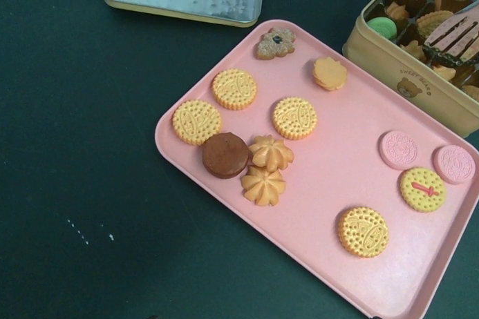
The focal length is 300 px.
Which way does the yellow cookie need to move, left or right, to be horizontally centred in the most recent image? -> left
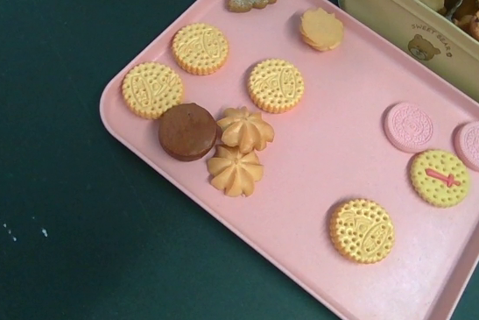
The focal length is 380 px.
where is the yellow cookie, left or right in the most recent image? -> right
